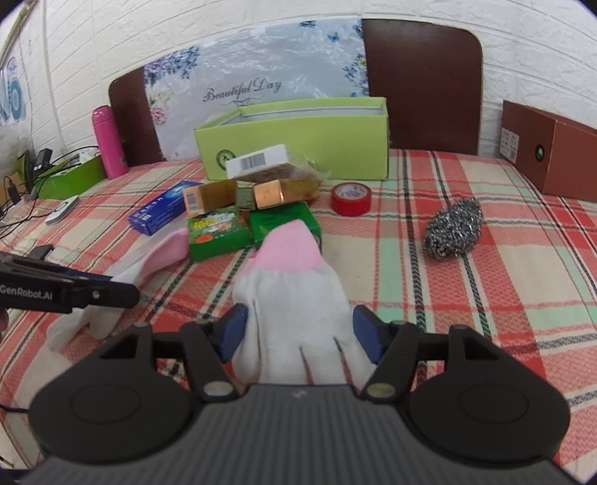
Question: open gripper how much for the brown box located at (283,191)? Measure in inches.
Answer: Approximately 0.9 inches.

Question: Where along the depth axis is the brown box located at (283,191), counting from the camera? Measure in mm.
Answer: Approximately 260 millimeters.

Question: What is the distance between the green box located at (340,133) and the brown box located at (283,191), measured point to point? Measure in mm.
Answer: Approximately 127 millimeters.

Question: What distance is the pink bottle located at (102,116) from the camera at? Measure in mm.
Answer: Approximately 513 millimeters.

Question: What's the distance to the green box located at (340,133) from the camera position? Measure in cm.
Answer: Approximately 32.5 centimeters.

